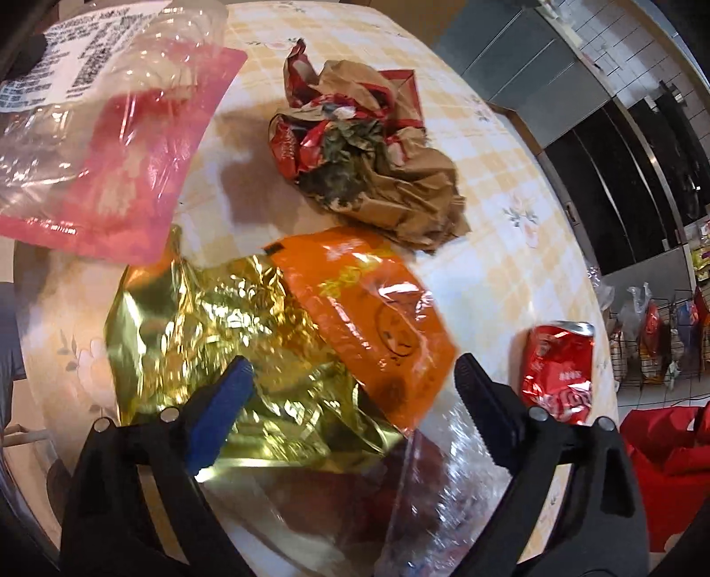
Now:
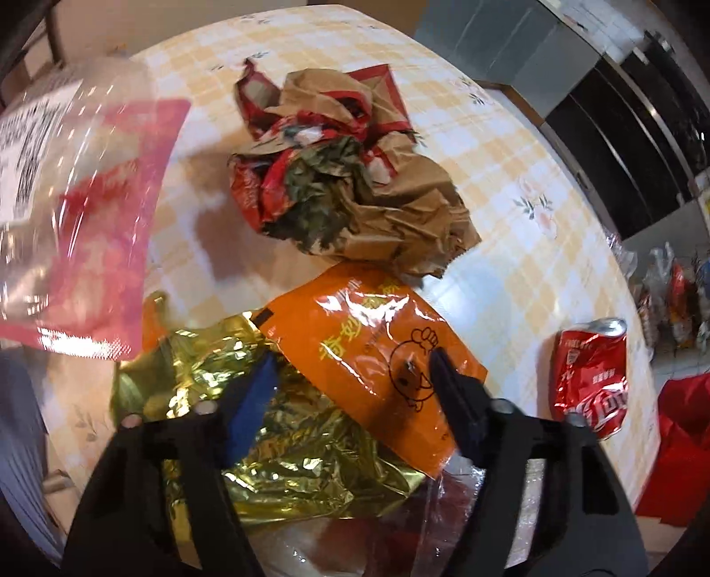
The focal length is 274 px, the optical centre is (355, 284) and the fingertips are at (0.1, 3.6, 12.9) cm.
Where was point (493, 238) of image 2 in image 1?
[480, 234]
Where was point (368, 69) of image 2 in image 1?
[395, 71]
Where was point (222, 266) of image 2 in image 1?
[242, 213]
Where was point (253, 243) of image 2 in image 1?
[272, 199]
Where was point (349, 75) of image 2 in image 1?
[379, 72]
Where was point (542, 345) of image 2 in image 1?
[515, 336]
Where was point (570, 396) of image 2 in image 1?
[538, 385]
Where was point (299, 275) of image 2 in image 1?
[309, 232]
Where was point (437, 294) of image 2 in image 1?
[427, 269]
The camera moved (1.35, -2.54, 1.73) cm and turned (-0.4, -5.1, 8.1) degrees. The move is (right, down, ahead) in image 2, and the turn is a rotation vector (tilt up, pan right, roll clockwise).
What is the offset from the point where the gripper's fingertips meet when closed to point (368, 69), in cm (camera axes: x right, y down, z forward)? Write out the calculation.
Match in image 1: (395, 71)
Lens distortion: significant, but it mostly cancels in the depth
Without the rotation = (395, 71) rotated by (0.4, 5.1, -8.1) degrees = (389, 60)
Disparity in x = 389 - 368 = 21 px
Pixels from centre = 389 - 355 = 34 px
Depth = (focal length * move right - pixels from centre * move ahead) / disparity = (274 * 1.35 - 34 * 1.73) / 21 = (369.9 - 58.82) / 21 = 311.08 / 21 = 14.8 cm
Right of the camera: about 0.9 cm
Down from the camera: about -15.2 cm
Offset = (right, down, depth) - fingertips = (0.9, -15.2, 14.8) - (0.1, 3.6, 12.9) = (0.8, -18.8, 1.9) cm
Between the fingers? no
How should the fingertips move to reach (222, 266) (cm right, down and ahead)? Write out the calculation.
Match in image 1: (242, 213)
Lens distortion: small
Without the rotation = (242, 213) rotated by (0.4, 5.1, -8.1) degrees = (261, 228)
Disparity in x = 261 - 222 = 39 px
Pixels from centre = 261 - 355 = -94 px
Depth = (focal length * move right - pixels from centre * move ahead) / disparity = (274 * 1.35 - (-94) * 1.73) / 39 = (369.9 - (-162.62)) / 39 = 532.52 / 39 = 13.7 cm
Right of the camera: about -7.2 cm
Down from the camera: about -1.0 cm
Offset = (right, down, depth) - fingertips = (-7.2, -1.0, 13.7) - (0.1, 3.6, 12.9) = (-7.3, -4.6, 0.8) cm
Between the fingers? no
